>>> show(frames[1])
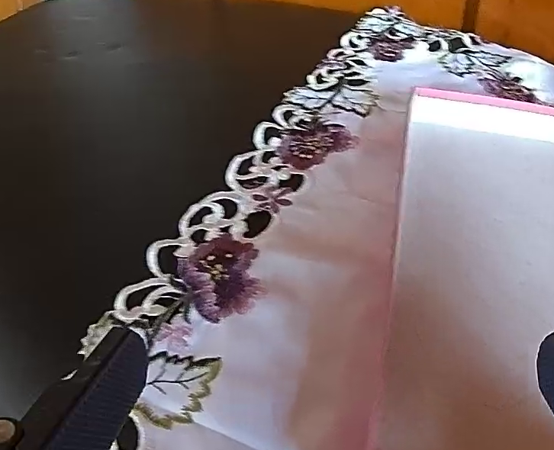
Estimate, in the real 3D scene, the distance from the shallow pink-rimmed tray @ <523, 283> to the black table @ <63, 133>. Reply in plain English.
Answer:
The distance is about 38.8 centimetres.
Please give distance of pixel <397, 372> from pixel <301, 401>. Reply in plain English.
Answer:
Approximately 4.7 centimetres.
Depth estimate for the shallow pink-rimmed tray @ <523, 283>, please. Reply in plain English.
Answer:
I'd say 23.7 centimetres.
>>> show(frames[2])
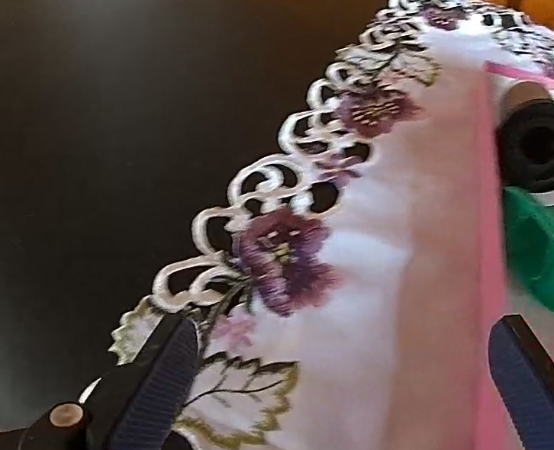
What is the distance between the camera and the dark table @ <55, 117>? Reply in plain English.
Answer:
I'd estimate 29.3 centimetres.
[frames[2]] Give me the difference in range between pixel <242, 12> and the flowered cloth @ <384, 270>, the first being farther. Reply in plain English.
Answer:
Pixel <242, 12> sits 18.2 centimetres further back.
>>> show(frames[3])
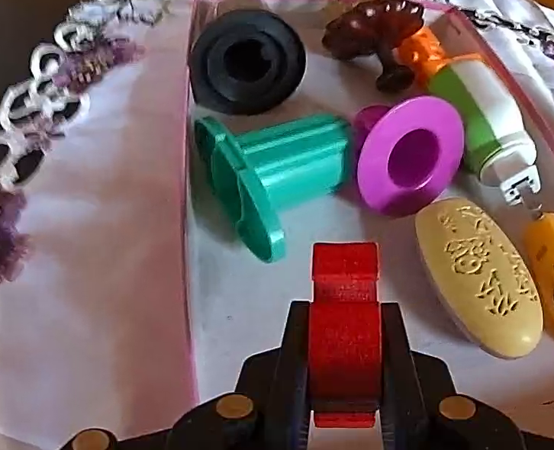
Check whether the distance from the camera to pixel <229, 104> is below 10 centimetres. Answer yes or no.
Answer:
No.
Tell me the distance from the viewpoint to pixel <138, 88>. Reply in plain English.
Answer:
Approximately 26.0 centimetres.
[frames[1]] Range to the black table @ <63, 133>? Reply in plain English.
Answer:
Its depth is about 39.4 centimetres.
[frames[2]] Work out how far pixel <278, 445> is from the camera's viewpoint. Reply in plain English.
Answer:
16.2 centimetres, roughly.
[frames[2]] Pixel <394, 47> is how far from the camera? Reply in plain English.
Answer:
Estimated at 35.6 centimetres.
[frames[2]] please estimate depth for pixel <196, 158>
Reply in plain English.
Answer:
It's about 26.7 centimetres away.
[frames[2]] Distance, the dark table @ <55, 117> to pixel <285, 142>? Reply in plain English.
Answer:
Somewhere around 16.2 centimetres.
